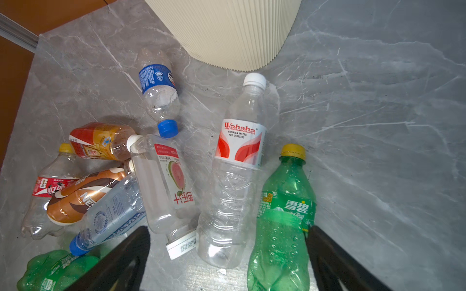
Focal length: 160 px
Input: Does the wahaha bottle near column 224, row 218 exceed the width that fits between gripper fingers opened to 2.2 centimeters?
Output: yes
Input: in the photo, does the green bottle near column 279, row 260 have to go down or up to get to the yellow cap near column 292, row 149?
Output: up
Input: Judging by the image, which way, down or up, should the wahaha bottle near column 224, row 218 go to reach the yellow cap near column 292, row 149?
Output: up
